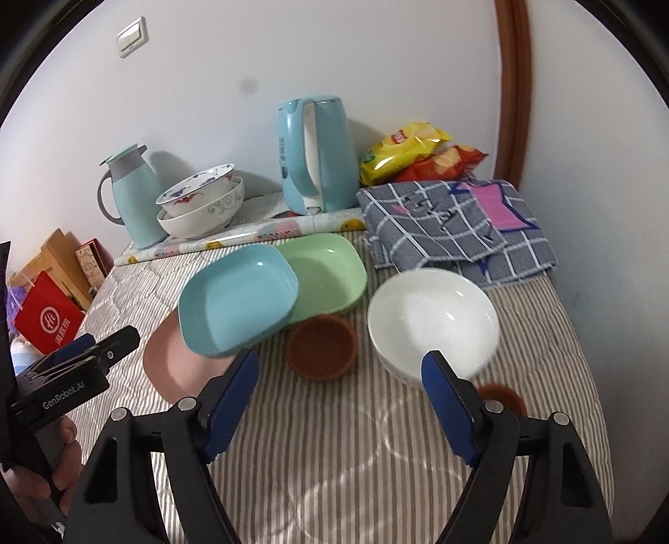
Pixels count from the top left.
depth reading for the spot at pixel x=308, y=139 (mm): 342
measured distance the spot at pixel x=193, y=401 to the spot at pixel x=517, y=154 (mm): 671
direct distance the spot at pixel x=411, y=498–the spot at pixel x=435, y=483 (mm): 24
